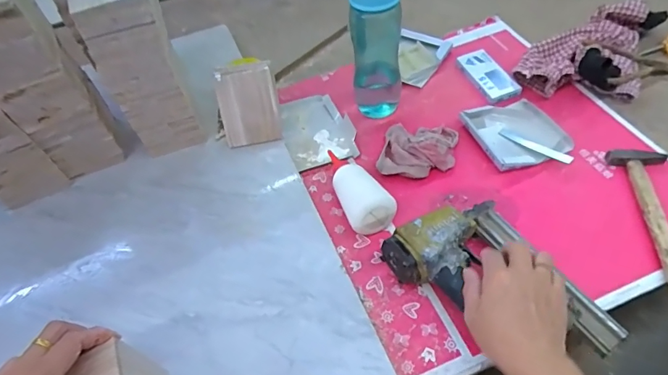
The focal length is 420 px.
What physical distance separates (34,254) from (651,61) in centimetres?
109.4

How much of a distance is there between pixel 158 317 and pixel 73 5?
39.0 cm

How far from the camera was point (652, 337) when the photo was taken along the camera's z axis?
109.1 centimetres

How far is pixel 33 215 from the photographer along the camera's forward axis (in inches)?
25.69

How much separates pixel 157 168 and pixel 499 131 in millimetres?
544

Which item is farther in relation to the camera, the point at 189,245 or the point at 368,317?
the point at 189,245

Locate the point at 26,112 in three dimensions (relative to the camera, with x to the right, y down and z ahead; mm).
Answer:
(-408, -100, 564)

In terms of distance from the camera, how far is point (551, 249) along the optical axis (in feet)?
1.792

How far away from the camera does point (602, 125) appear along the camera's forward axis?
0.666 metres

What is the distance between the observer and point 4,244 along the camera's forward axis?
2.157ft

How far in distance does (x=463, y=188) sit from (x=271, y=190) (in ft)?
0.920

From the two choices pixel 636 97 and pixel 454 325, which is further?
pixel 636 97

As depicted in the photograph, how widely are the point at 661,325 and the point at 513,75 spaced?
0.856m

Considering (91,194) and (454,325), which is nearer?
(454,325)

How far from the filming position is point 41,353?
0.349 meters

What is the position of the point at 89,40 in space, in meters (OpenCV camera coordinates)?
(-0.302, -0.182, 0.524)

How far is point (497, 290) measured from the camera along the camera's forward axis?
1.368 feet

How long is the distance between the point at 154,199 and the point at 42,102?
0.188 meters

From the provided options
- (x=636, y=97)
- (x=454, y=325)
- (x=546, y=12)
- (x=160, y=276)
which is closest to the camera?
(x=454, y=325)

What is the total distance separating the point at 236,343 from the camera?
497mm

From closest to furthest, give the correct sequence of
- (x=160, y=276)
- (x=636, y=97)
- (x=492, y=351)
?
(x=492, y=351)
(x=160, y=276)
(x=636, y=97)

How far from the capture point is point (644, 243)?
1.749 feet

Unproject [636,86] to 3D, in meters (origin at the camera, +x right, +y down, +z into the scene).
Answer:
(0.490, -0.165, 0.689)
